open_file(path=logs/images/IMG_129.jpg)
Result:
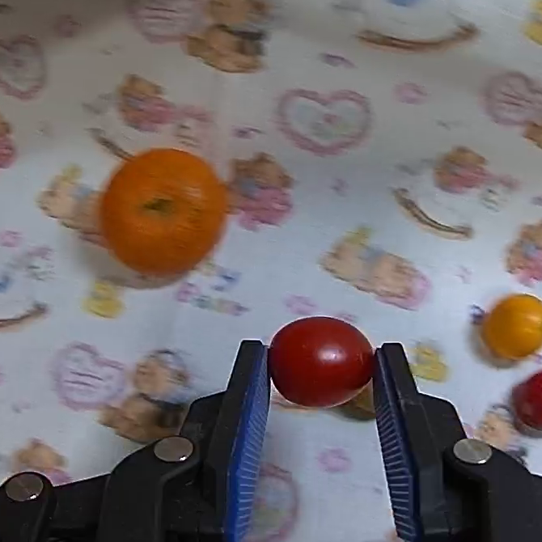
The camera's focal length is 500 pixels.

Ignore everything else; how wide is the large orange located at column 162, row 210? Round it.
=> 5 centimetres.
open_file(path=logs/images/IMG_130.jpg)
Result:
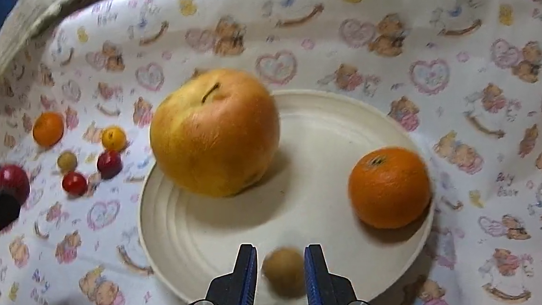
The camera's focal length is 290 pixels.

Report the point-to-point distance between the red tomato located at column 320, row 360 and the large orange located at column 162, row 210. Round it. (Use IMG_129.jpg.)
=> 8 centimetres.
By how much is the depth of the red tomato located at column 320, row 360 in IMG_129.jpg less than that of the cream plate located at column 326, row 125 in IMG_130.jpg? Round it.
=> 11 centimetres.
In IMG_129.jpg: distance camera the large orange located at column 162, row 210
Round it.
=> 17 centimetres.
